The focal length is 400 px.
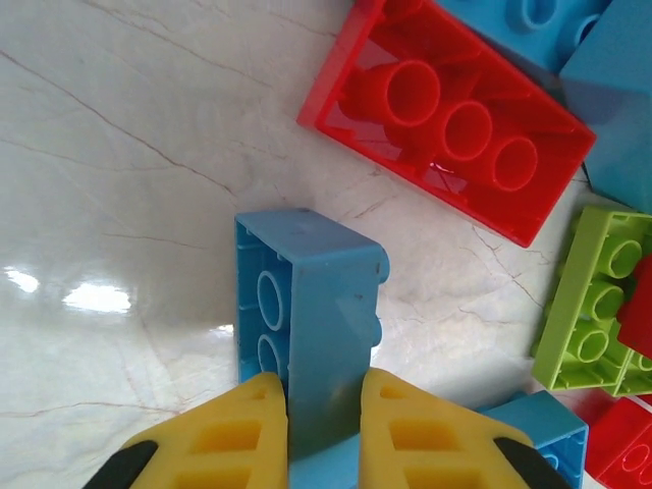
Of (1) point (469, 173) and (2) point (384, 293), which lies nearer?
(1) point (469, 173)

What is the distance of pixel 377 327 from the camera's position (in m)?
0.086

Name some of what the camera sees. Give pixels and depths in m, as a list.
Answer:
- upturned red brick [448,117]: 0.086 m
- small blue lego [316,326]: 0.075 m
- lime brick [601,301]: 0.134 m

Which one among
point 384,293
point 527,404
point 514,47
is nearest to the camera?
point 514,47

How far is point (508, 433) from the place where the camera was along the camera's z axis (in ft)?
0.209

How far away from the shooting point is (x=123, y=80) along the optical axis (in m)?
0.086

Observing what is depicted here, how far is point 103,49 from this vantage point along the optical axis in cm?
8.4

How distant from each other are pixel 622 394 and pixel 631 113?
0.379 ft

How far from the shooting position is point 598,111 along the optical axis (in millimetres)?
90

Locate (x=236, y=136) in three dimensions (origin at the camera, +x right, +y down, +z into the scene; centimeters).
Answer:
(-2.0, -2.7, 9.6)

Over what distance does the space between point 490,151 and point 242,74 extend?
6.0cm

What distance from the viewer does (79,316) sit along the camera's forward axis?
0.327 ft

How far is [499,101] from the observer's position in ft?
0.306

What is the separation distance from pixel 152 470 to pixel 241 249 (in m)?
0.053

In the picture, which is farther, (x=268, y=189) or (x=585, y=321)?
(x=585, y=321)

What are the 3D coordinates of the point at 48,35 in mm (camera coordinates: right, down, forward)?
(-55, -43, 80)

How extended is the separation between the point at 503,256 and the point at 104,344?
0.121 meters

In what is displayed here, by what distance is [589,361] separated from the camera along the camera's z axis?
0.139m
